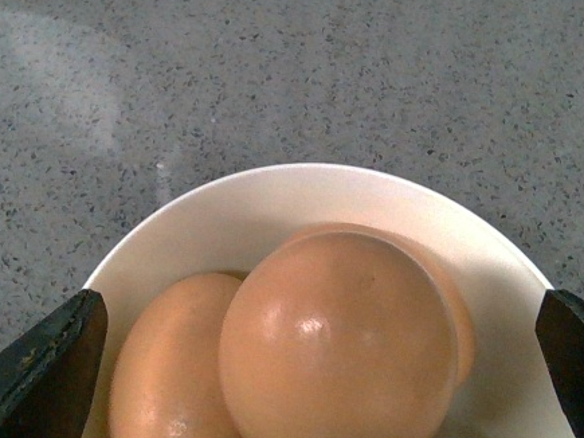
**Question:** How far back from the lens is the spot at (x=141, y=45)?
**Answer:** ~9.6 in

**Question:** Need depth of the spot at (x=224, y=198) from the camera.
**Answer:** ~5.5 in

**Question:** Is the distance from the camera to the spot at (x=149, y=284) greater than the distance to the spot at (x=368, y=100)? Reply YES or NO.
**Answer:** NO

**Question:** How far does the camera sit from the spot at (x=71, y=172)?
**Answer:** ~7.9 in

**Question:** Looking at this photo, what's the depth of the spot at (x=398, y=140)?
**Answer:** ~8.4 in

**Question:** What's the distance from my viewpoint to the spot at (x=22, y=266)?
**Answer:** ~7.0 in

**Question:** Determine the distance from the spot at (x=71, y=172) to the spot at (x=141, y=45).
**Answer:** ~3.1 in

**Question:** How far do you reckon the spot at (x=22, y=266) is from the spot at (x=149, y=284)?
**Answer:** ~2.8 in

